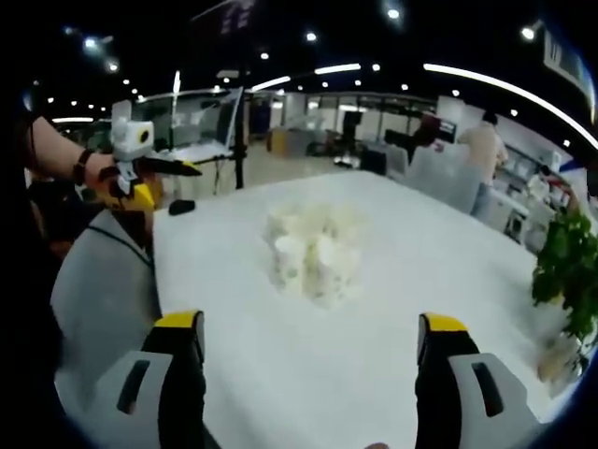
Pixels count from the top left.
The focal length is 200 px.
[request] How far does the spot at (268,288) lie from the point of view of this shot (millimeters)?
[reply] 332 millimeters
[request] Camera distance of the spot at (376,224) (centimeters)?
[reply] 58.7 centimeters
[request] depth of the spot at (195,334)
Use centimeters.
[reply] 7.5 centimeters
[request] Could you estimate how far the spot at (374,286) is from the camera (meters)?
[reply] 0.356 meters
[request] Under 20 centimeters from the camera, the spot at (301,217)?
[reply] no
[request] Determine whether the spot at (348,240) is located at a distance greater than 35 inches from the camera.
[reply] no
